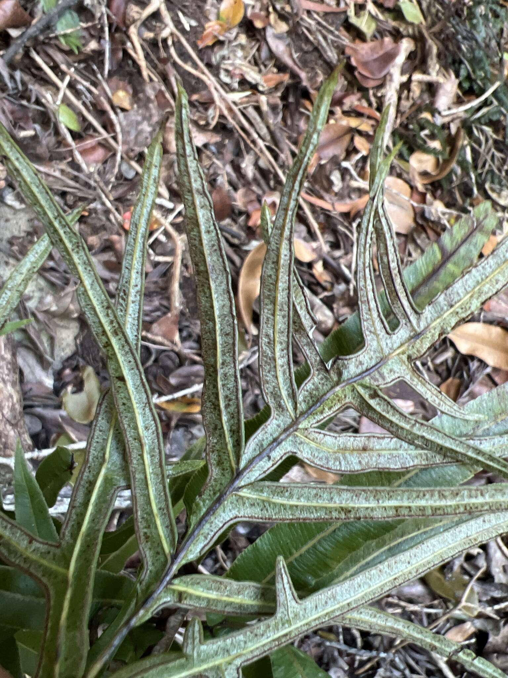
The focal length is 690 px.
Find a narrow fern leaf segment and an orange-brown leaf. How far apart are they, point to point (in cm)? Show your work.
Narrow fern leaf segment: at (213, 310), depth ~ 22.8 cm
Orange-brown leaf: at (181, 405), depth ~ 42.0 cm
Offset across the image ~ 5.9 cm
Depth offset = 42.0 - 22.8 = 19.2 cm
Distance = sqrt(offset across the image**2 + depth offset**2) = sqrt(5.9**2 + 19.2**2) = 20.1 cm
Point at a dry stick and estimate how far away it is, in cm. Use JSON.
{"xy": [237, 113], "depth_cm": 45.7}
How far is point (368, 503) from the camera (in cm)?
23.1
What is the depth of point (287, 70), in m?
0.474
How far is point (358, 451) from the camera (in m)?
0.238
